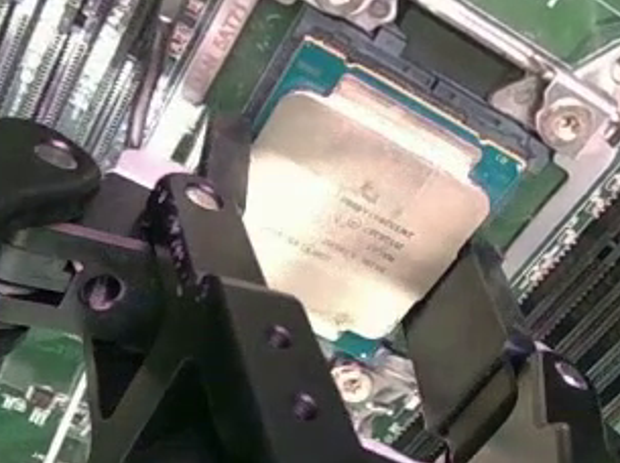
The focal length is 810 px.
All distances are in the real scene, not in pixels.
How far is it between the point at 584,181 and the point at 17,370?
0.128m

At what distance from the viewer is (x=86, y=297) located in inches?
4.09

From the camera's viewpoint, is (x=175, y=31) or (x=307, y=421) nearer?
(x=307, y=421)

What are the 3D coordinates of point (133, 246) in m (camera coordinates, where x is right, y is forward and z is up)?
(-0.023, 0.105, -0.002)

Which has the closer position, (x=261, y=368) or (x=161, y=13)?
(x=261, y=368)

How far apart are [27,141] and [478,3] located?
3.09 inches

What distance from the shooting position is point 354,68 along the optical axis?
0.137 metres

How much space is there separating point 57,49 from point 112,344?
2.37 inches

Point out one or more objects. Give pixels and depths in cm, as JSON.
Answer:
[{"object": "cpu", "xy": [362, 200], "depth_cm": 14.3}]

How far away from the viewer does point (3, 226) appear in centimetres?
9.1

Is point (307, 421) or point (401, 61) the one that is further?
point (401, 61)

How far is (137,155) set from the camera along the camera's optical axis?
12.9 cm

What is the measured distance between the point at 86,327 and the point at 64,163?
0.071 ft

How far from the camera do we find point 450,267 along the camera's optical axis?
0.152 meters

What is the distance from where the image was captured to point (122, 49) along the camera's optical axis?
0.141 meters

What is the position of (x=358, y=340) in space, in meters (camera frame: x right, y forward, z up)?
(0.010, 0.160, -0.022)

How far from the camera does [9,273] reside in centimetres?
9.8

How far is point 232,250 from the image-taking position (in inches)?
4.12
